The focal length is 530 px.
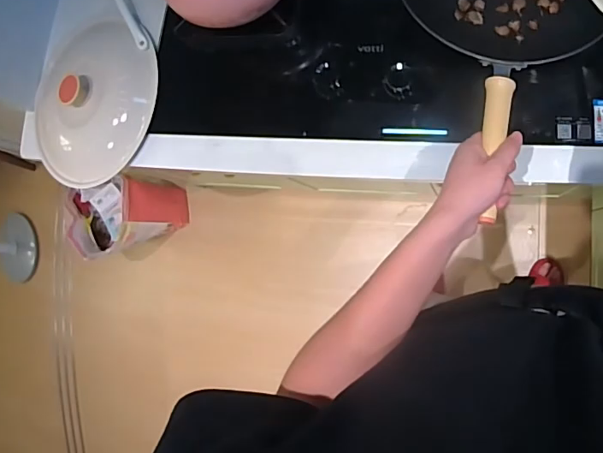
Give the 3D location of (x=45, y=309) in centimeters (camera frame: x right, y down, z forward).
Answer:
(-99.0, 33.7, 183.3)

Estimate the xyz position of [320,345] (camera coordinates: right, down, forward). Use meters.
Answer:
(0.014, 0.111, 0.491)

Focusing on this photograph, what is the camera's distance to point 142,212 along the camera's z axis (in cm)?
146.5

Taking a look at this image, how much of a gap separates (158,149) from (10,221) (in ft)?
4.326

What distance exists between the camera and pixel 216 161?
0.830 m

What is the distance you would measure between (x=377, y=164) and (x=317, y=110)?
12.4 cm

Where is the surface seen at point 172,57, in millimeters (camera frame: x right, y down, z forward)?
(-230, -273, 855)

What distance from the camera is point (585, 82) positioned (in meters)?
0.660

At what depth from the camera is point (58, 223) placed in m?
1.783

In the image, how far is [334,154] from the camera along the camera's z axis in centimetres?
78.2

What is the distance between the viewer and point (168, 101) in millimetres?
852

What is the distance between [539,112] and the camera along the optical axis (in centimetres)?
68.7

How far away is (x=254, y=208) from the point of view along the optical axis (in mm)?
1552

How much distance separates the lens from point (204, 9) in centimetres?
67.5

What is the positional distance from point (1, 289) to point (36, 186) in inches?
19.30
